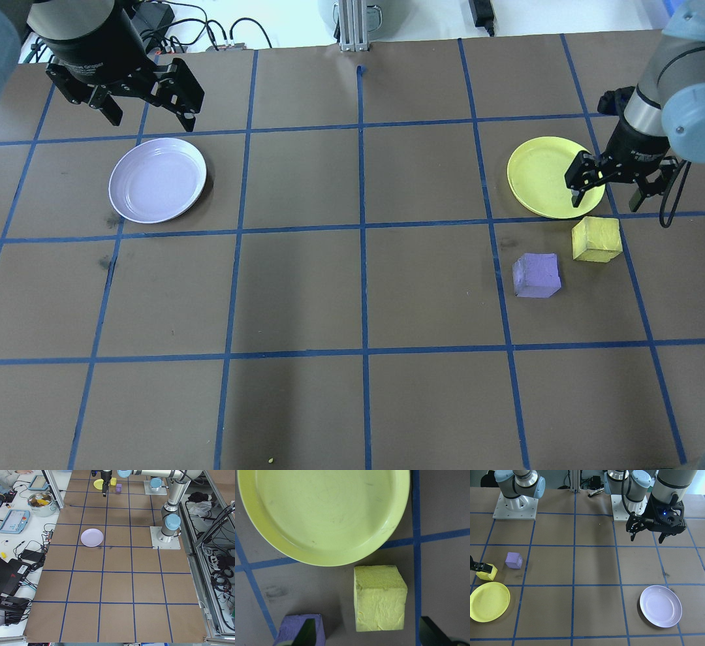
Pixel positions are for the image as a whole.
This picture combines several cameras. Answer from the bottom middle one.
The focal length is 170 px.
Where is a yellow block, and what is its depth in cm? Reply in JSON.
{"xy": [380, 598], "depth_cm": 19.0}
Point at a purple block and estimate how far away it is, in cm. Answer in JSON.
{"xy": [292, 625], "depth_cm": 24.5}
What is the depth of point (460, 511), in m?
0.217
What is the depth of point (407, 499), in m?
0.209
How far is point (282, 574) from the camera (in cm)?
24.1
